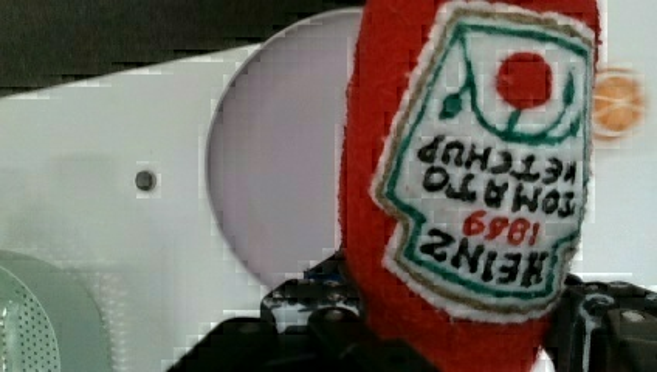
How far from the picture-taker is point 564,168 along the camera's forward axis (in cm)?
11.4

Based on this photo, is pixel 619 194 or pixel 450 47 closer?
pixel 450 47

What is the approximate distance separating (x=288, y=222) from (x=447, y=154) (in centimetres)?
30.3

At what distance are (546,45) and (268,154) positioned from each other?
1.021ft

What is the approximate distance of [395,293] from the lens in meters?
0.122

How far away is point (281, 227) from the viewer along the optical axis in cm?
40.4

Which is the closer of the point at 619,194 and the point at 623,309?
the point at 623,309

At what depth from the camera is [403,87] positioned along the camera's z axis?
111 millimetres

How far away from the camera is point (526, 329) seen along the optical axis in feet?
0.424

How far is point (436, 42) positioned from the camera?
0.107 meters

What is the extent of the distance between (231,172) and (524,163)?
1.034 ft

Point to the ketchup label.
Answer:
(491, 155)

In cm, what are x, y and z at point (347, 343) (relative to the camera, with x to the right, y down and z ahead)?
(0.2, 3.2, 9.5)

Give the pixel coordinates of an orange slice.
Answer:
[619, 99]

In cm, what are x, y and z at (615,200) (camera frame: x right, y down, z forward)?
(24.5, 1.8, 41.9)

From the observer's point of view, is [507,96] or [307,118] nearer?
[507,96]

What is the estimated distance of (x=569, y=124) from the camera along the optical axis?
11.1 cm

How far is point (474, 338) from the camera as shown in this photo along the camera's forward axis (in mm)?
126
